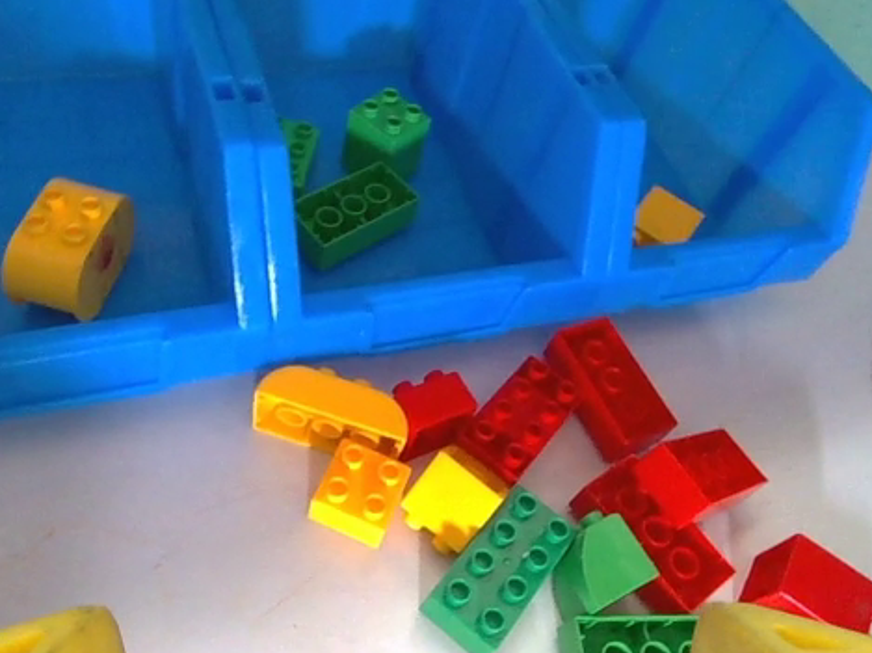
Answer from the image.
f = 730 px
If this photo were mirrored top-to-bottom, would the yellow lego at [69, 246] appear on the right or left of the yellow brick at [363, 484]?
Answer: Left
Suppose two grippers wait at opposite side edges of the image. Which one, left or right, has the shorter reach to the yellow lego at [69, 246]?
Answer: Left
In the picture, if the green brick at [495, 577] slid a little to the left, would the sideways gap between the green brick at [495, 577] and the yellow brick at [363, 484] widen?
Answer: No
